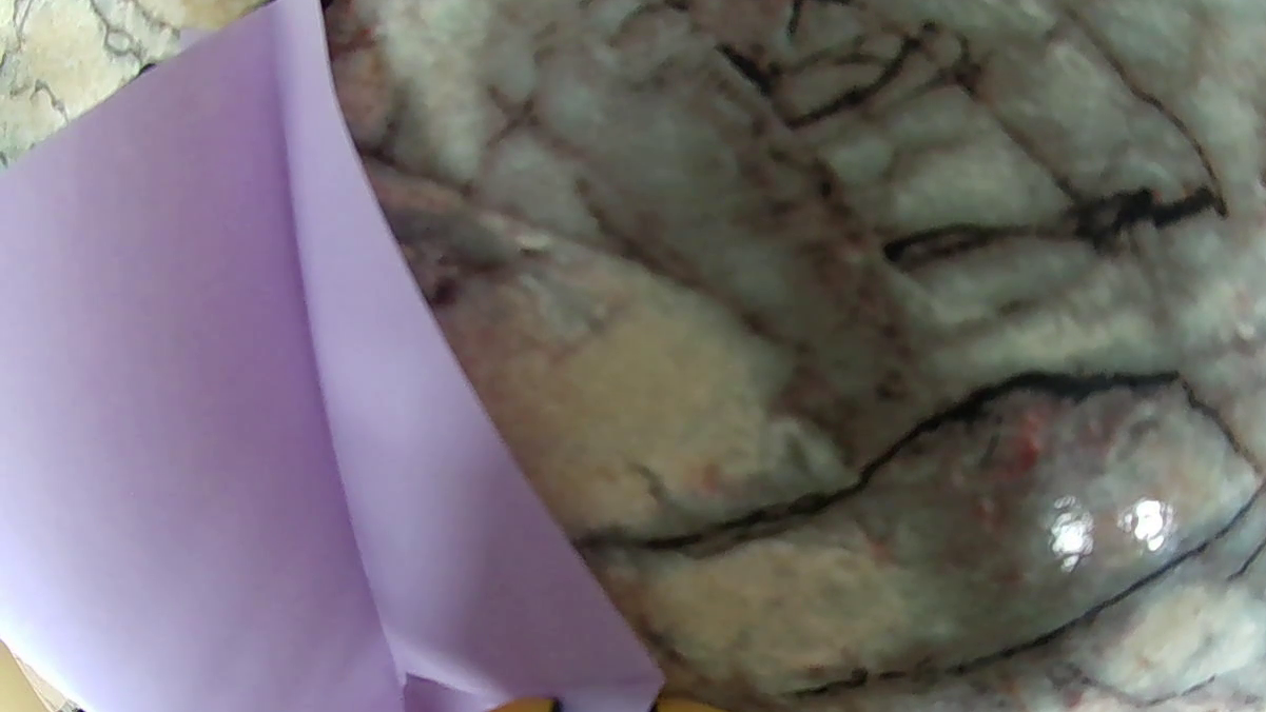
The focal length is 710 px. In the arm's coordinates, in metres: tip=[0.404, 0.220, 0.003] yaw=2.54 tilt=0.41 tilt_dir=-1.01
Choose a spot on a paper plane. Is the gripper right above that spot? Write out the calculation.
Paper plane: pixel (190, 407)
Where the gripper would land: (627, 672)
Gap right in the image ≈ -0.047 m
Gap up in the image ≈ 0.043 m
Image right, in the arm's axes = (cos(yaw), sin(yaw)) = (cos(2.54), sin(2.54)) = (-0.824, 0.566)
Image up, in the arm's axes = (-sin(yaw), cos(yaw)) = (-0.566, -0.824)
Move = gap right × image right + gap up × image up = -0.047 × (-0.824, 0.566) + 0.043 × (-0.566, -0.824) = (0.014, -0.062) m
New position = tip + move = (0.404, 0.220) + (0.014, -0.062) = (0.418, 0.158) m
Distance to move = √(0.014² + (-0.062)²) = 0.064 m
Lined up (within 0.02 m)? 0.064 ≥ 0.02, so no
